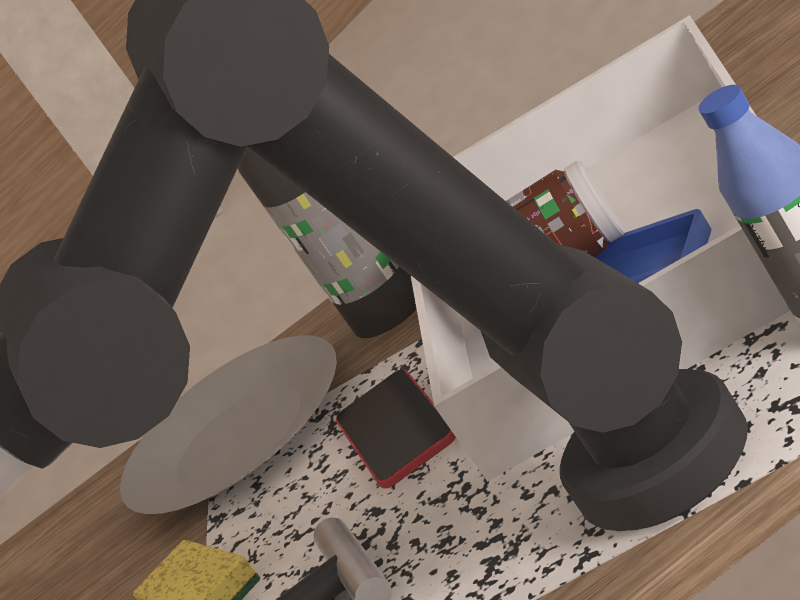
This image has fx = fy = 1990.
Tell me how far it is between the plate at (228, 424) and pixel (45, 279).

0.66 m

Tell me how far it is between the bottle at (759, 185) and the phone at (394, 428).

0.41 m

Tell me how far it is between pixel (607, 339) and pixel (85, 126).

3.47 m

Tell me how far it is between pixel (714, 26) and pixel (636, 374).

0.71 m

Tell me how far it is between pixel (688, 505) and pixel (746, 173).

0.22 m

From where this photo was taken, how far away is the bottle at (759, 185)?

1.28 m

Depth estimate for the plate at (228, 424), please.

1.76 m

